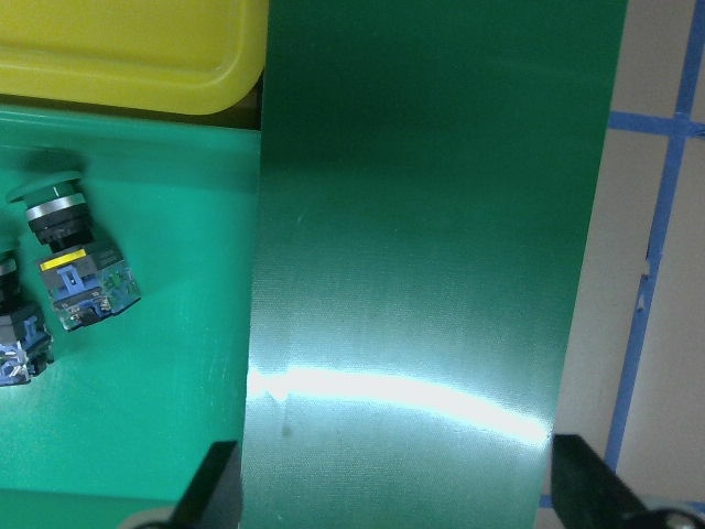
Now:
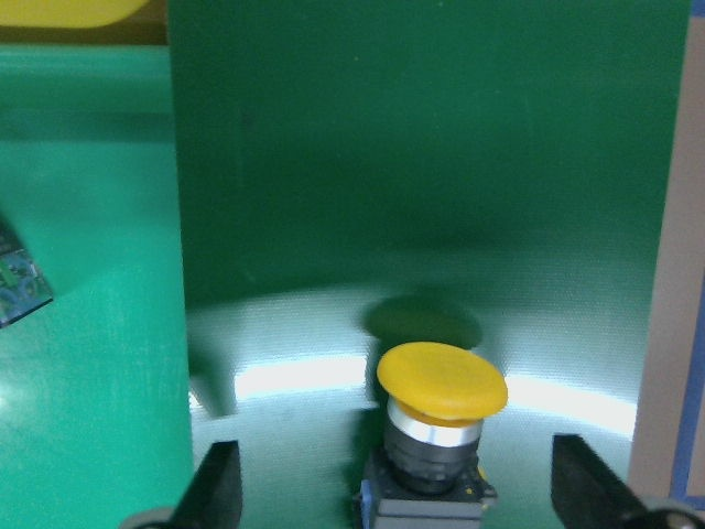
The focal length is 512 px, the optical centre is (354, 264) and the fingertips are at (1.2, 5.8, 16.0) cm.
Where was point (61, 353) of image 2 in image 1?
[141, 338]
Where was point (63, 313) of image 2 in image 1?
[146, 309]
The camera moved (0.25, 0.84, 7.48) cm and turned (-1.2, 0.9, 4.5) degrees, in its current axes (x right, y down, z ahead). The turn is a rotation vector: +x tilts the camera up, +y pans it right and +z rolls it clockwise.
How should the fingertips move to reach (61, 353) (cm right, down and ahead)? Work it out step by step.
In image 1: (141, 338)
Lens distortion: small
Corrected for the turn = (141, 338) rotated by (1.2, -0.9, -4.5) degrees = (138, 344)
Disparity in x = 138 - 61 = 77 px
Pixels from centre = 138 - 354 = -216 px
Depth = (focal length · move right - pixels from centre · move ahead) / disparity = (512 · 0.25 - (-216) · 7.48) / 77 = (128 - (-1615.68)) / 77 = 1743.68 / 77 = 22.6 cm
Right of the camera = (x - centre x) · depth / focal length = (61 - 354) · 22.6 / 512 = -12.9 cm
Down from the camera = (y - centre y) · depth / focal length = (353 - 264) · 22.6 / 512 = 3.9 cm
From the fingertips = (right, down, depth) - fingertips = (-12.9, 3.9, 22.6) - (1.2, 5.8, 16.0) = (-14.1, -1.9, 6.6) cm
Between the fingers? no
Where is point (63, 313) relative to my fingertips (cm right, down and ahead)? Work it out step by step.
In image 1: (146, 309)
Lens distortion: small
Corrected for the turn = (146, 309) rotated by (1.2, -0.9, -4.5) degrees = (141, 315)
Disparity in x = 141 - 63 = 78 px
Pixels from centre = 141 - 354 = -213 px
Depth = (focal length · move right - pixels from centre · move ahead) / disparity = (512 · 0.25 - (-213) · 7.48) / 78 = (128 - (-1593.24)) / 78 = 1721.24 / 78 = 22.1 cm
Right of the camera = (x - centre x) · depth / focal length = (63 - 354) · 22.1 / 512 = -12.6 cm
Down from the camera = (y - centre y) · depth / focal length = (313 - 264) · 22.1 / 512 = 2.1 cm
From the fingertips = (right, down, depth) - fingertips = (-12.6, 2.1, 22.1) - (1.2, 5.8, 16.0) = (-13.8, -3.7, 6.1) cm
Between the fingers? no
